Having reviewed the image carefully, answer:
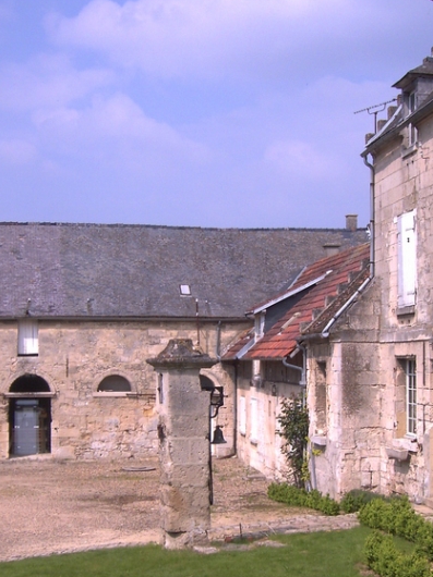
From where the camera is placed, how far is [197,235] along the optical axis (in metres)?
28.8

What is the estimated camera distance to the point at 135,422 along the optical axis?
978 inches

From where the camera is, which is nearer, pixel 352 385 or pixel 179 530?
pixel 179 530

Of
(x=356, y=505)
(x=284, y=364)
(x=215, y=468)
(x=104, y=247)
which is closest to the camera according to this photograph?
(x=356, y=505)

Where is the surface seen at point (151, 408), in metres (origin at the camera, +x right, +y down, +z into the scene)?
(-1.75, 3.24, 24.85)

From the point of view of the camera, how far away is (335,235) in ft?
95.7

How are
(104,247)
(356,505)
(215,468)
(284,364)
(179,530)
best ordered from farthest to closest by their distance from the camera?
(104,247) > (215,468) > (284,364) > (356,505) > (179,530)

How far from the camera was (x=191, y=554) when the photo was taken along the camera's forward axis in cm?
1105

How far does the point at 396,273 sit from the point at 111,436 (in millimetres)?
11948

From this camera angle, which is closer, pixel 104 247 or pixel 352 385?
pixel 352 385

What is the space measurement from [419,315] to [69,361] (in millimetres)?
13060

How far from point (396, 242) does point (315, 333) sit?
6.59 feet

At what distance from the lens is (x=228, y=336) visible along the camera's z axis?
84.9 ft

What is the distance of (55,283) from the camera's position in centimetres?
2589

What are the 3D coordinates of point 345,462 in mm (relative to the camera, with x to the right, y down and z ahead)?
(2102, 2841, 14985)

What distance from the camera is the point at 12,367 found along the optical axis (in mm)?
24639

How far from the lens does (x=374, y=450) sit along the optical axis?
15.1m

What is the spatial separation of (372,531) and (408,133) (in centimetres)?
635

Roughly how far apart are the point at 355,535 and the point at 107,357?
1408 centimetres

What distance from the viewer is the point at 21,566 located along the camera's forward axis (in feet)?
36.0

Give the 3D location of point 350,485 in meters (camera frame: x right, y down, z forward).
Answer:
(2.20, 3.23, 15.02)

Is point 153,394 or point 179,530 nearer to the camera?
point 179,530

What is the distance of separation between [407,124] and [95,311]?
1265 cm
